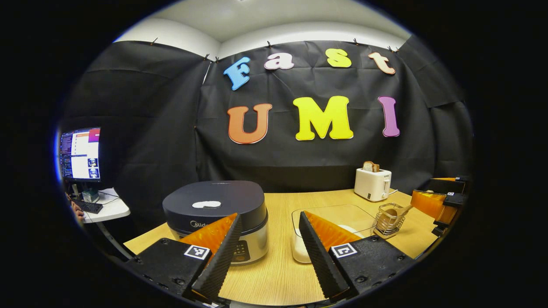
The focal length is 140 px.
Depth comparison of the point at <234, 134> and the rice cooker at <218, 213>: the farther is the point at <234, 134>.
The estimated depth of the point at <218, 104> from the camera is 97 centimeters.
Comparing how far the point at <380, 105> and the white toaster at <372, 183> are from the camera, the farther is the point at <380, 105>.
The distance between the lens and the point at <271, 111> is 86 centimeters.
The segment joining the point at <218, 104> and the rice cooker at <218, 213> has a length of 102 centimeters.
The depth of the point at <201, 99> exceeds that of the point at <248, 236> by 79 centimeters.
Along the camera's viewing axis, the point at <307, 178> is 81 centimeters out.
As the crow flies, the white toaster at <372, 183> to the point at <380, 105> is 55 centimeters.
